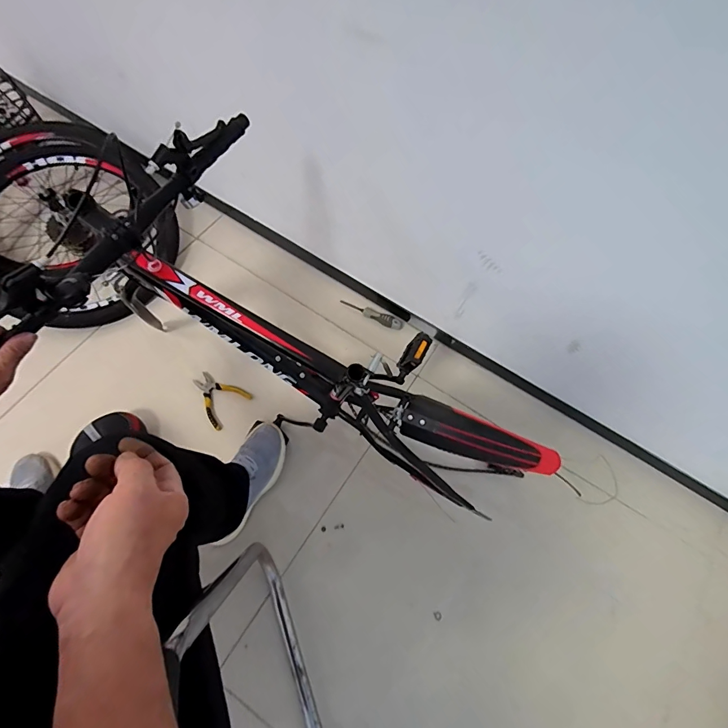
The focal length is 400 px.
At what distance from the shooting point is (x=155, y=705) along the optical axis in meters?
0.244

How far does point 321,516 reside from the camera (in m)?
0.948

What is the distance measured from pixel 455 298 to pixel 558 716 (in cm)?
101.5

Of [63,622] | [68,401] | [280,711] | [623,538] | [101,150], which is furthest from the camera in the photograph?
[101,150]

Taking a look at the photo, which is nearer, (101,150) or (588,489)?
(588,489)

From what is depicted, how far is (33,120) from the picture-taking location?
129.4cm

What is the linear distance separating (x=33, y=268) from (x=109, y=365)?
73.1cm

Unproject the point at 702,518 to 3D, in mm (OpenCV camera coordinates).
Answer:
(843, 385, 1001)

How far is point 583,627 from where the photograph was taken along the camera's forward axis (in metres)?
0.956

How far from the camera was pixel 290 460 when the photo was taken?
3.304ft

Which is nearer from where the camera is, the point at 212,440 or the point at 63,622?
the point at 63,622

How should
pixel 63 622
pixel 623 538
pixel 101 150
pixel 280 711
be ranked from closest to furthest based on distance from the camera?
pixel 63 622
pixel 280 711
pixel 623 538
pixel 101 150

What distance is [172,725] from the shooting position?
0.244 m

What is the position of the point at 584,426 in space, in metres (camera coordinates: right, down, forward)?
(0.558, 0.158, 1.017)

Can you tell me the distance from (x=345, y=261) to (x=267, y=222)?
0.261 meters

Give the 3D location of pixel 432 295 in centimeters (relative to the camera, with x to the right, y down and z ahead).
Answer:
(19.3, -19.3, 113.9)

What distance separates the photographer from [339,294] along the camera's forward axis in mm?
1177

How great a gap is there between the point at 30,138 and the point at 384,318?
1261 mm

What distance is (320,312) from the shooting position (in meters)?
1.172

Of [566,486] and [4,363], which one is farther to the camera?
[566,486]

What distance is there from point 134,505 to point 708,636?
1.232 metres

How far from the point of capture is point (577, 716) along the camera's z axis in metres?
0.905

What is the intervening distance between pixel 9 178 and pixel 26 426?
0.699 metres
